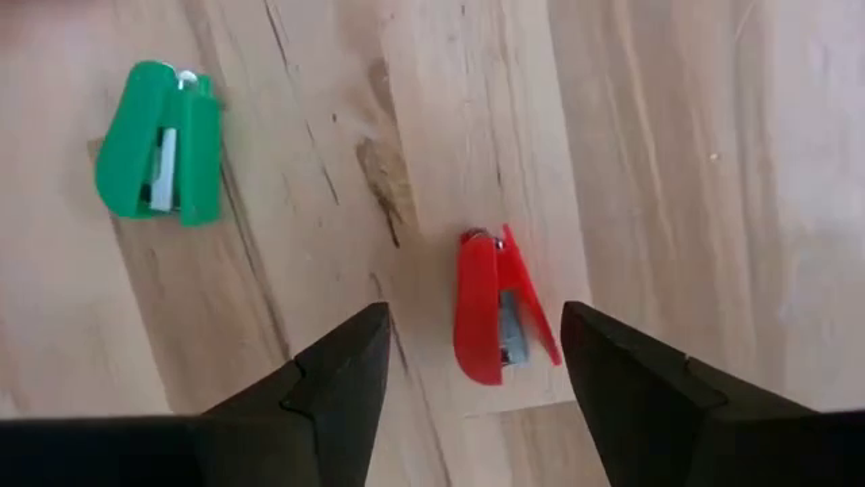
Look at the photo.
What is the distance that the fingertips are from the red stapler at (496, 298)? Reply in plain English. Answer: The straight-line distance between the gripper tips and the red stapler at (496, 298) is 6 mm.
